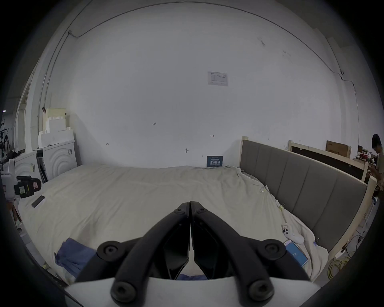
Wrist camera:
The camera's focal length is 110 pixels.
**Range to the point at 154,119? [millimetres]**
I'd estimate 1118 mm.

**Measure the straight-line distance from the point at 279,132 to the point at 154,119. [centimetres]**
They're about 155.1 cm apart.

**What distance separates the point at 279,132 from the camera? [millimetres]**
Depth: 1199 mm.

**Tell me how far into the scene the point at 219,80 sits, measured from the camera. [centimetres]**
About 104.6 cm.

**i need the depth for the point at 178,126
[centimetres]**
Maybe 114.8 cm.

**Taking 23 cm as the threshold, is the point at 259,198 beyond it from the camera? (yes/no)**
yes

